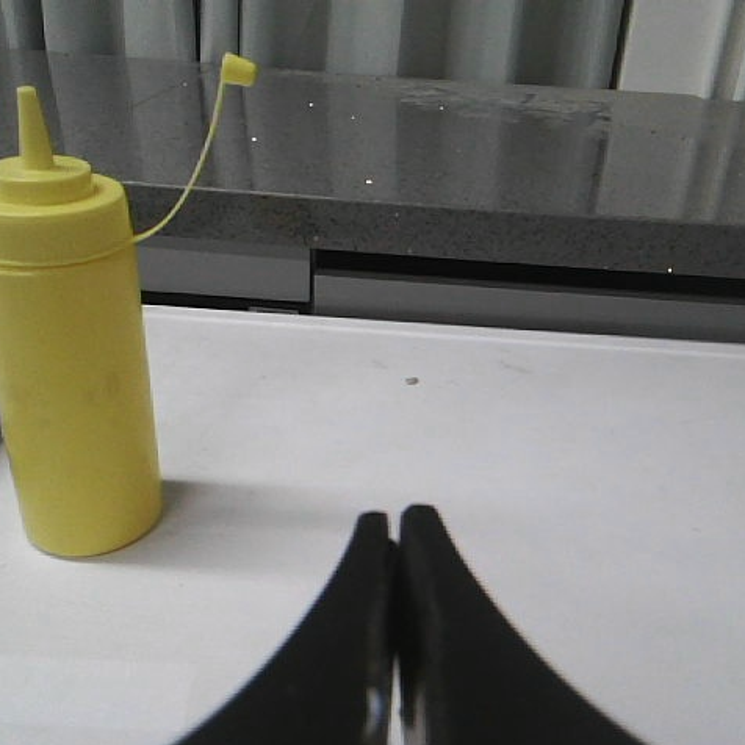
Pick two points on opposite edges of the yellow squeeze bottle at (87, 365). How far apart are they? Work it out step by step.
Actual size ≈ 17.2 cm
Endpoints: (56, 156), (115, 547)
Apparent size = √((115 - 56)² + (547 - 156)²) = 395 px
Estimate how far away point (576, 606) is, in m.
0.343
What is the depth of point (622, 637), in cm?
32.8
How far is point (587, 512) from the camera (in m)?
0.402
